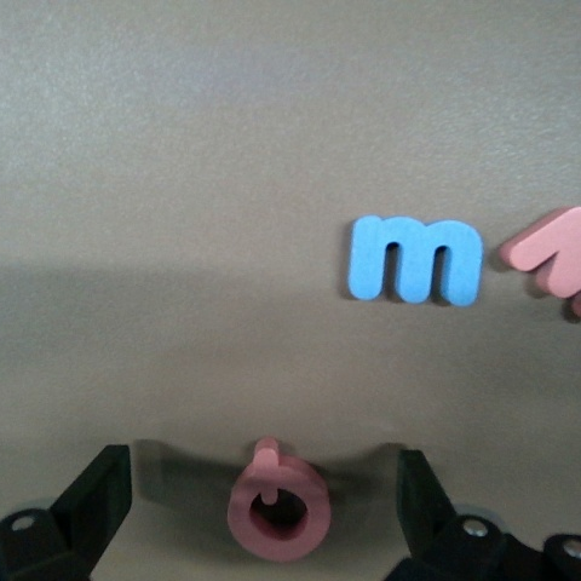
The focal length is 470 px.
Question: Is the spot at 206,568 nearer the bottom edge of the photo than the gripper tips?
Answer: yes

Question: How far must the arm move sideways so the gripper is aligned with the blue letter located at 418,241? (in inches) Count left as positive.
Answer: -1.8

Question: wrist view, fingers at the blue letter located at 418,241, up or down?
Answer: up

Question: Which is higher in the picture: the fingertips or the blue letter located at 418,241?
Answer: the blue letter located at 418,241

